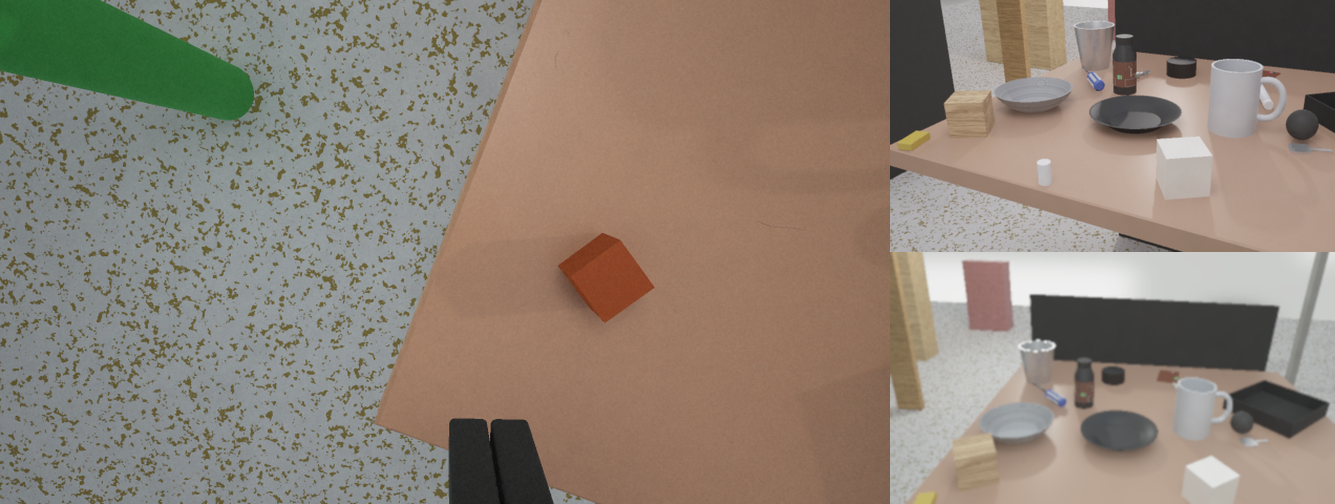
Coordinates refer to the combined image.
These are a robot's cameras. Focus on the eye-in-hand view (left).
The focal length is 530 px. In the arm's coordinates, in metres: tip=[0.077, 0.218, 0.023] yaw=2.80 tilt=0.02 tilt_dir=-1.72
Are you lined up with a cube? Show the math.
Cube: pixel (606, 276)
Spot straight below the gripper: (469, 318)
Offset right in the image ≈ 0.058 m
Offset up in the image ≈ 0.028 m
Image right, in the arm's axes = (cos(yaw), sin(yaw)) = (cos(2.80), sin(2.80)) = (-0.942, 0.335)
Image up, in the arm's axes = (-sin(yaw), cos(yaw)) = (-0.335, -0.942)
Move = offset right × image right + offset up × image up = 0.058 × (-0.942, 0.335) + 0.028 × (-0.335, -0.942) = (-0.064, -0.007) m
Goal = tip + move = (0.077, 0.218) + (-0.064, -0.007) = (0.013, 0.211) m
Length of the move = √((-0.064)² + (-0.007)²) = 0.064 m
Lined up (within 0.02 m)? 0.064 ≥ 0.02, so no
